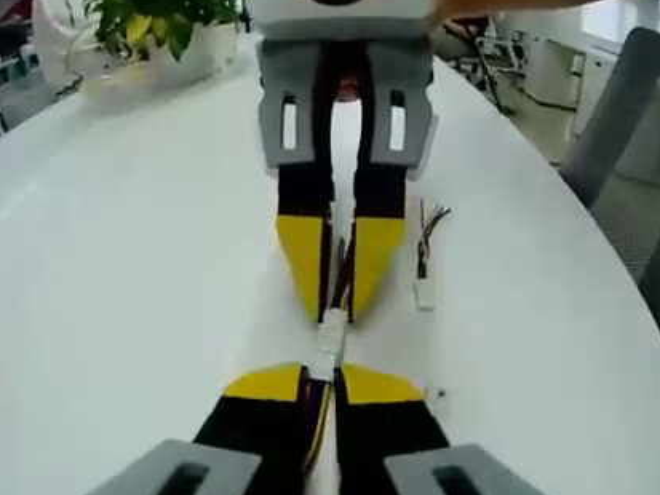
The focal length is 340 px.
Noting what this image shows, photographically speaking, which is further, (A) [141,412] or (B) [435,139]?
(B) [435,139]

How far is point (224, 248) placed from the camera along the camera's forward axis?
0.705 ft

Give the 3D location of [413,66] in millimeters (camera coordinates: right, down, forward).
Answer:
(38, -81, 134)

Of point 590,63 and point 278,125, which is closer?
point 278,125

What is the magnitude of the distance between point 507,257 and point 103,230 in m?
0.30

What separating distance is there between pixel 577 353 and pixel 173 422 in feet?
0.65

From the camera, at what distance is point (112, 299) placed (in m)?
0.18

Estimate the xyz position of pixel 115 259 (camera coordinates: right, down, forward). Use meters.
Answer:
(-0.153, 0.013, 0.207)

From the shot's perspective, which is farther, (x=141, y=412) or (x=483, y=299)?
(x=483, y=299)

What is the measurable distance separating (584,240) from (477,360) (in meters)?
0.14

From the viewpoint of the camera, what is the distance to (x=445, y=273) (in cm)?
18.8

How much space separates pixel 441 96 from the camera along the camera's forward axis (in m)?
0.44

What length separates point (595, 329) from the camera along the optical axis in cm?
14.2

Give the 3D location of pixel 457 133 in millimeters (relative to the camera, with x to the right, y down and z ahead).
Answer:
(141, -122, 336)

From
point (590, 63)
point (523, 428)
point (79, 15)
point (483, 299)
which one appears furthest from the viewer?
point (590, 63)

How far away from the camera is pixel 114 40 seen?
1.577 ft

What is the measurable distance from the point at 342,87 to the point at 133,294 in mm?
178

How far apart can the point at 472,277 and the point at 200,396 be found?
15.7cm

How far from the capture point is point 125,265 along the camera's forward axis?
20.3 centimetres

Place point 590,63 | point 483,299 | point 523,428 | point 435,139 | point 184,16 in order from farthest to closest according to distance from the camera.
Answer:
point 590,63
point 184,16
point 435,139
point 483,299
point 523,428

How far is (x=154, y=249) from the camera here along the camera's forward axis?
0.21 metres

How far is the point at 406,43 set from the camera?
13.2 centimetres

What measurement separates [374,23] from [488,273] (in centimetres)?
14.8
